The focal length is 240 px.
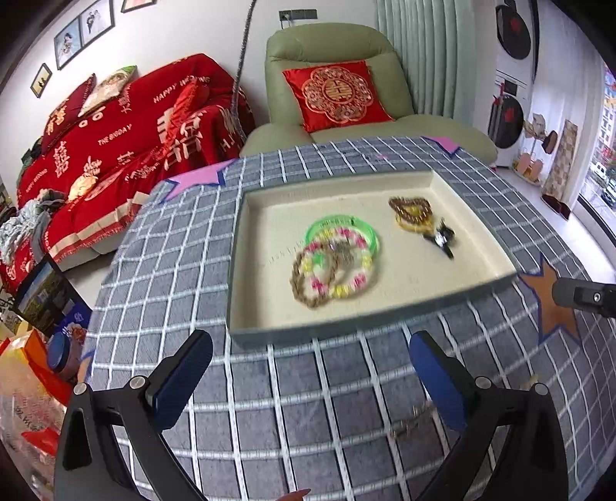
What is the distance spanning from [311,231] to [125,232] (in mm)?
1109

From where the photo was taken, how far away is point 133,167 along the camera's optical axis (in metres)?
0.845

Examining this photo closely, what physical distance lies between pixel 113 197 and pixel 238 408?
112.5cm

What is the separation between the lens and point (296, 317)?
21.2cm

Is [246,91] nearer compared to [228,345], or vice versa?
[228,345]

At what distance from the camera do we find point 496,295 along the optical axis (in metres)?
0.198

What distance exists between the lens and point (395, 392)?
158 mm

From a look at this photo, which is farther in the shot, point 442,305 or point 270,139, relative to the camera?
point 270,139

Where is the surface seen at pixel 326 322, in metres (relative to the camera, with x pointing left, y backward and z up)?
(-0.012, -0.171, -0.043)

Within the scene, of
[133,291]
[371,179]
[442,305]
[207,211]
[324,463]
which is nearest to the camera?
[324,463]

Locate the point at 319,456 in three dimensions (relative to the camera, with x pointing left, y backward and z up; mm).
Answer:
(-6, -132, -140)

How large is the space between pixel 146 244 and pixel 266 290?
0.237 meters

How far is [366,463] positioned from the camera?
0.124m

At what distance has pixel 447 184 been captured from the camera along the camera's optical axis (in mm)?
289

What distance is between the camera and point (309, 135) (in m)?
0.869

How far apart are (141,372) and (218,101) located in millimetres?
1266

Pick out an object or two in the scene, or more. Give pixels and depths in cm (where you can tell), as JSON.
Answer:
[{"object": "red cushion", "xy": [335, 94], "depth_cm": 84.3}, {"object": "green bangle", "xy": [368, 229]}, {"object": "red-covered sofa", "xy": [116, 143]}, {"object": "cream-lined tray", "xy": [246, 270], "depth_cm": 24.8}, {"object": "brown braided bracelet", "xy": [298, 278]}, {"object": "black hair clip", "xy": [443, 239], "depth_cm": 23.3}]

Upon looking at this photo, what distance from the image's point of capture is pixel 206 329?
21.1 centimetres
